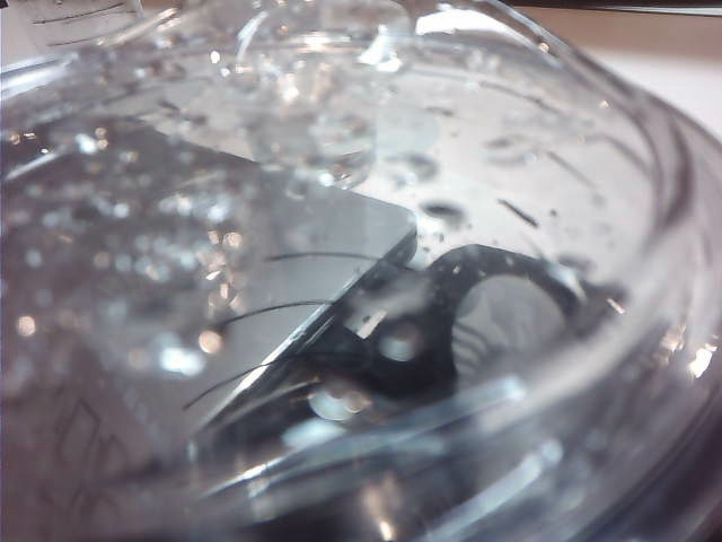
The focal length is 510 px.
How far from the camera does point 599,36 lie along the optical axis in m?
0.42

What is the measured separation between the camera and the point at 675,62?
356 mm
